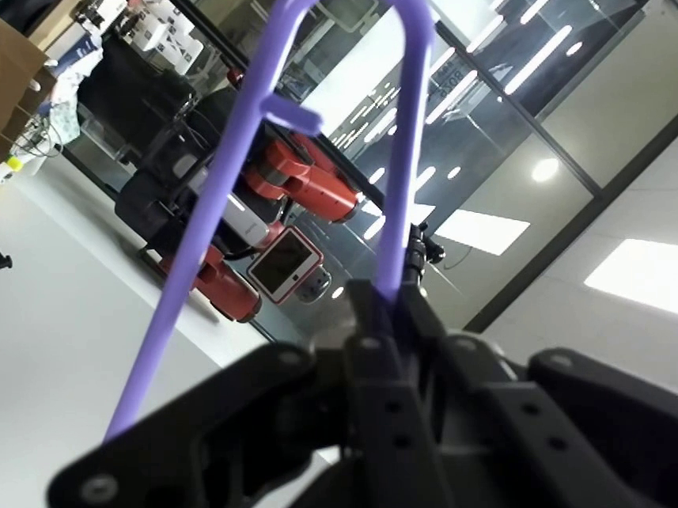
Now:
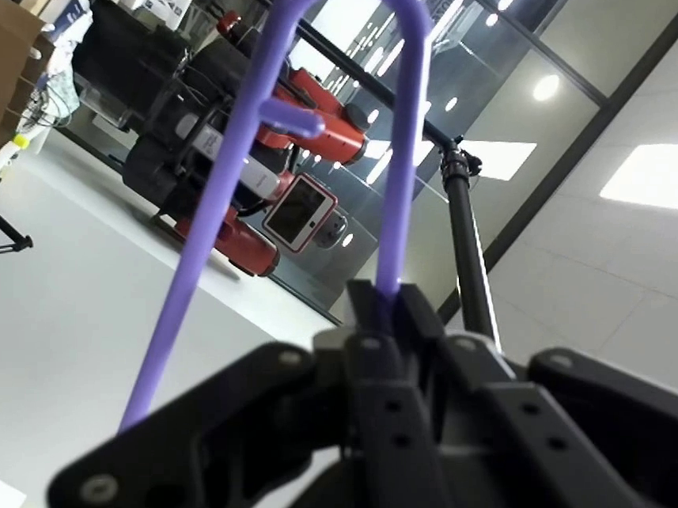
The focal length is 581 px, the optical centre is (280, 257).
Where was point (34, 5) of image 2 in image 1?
[44, 39]
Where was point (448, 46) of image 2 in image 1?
[457, 116]
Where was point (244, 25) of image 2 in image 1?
hidden
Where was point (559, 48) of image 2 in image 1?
[559, 136]
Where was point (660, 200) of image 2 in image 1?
[642, 296]
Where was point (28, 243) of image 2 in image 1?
[7, 263]
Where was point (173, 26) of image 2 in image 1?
[182, 71]
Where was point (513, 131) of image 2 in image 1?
[509, 208]
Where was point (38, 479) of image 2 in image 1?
out of view
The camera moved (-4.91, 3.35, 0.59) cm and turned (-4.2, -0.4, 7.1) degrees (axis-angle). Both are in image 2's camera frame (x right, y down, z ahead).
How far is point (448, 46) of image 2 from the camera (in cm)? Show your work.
Match in image 1: (457, 116)
Lens distortion: small
Corrected for the turn = (457, 116) rotated by (4.2, 0.4, -7.1) degrees = (443, 48)
Disparity in x = 443 − 448 = -5 px, too small to triangulate
Depth ≈ 427.8 cm
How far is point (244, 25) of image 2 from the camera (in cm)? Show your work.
Match in image 1: hidden, so can't triangulate
Depth ≈ 235.3 cm
